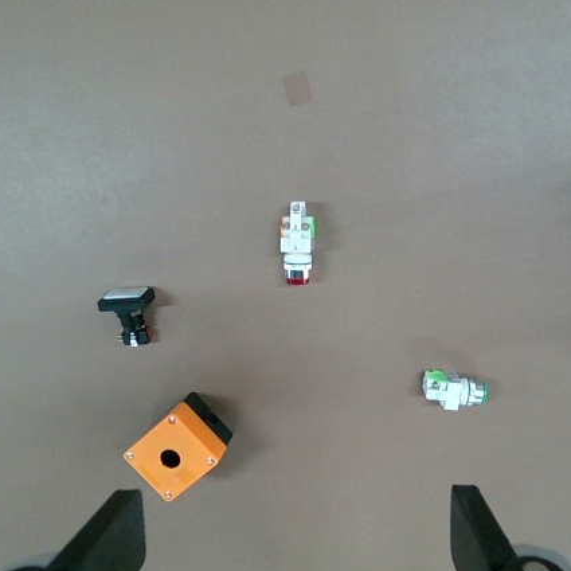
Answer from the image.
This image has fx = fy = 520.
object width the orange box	10 centimeters
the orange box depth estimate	54 centimeters
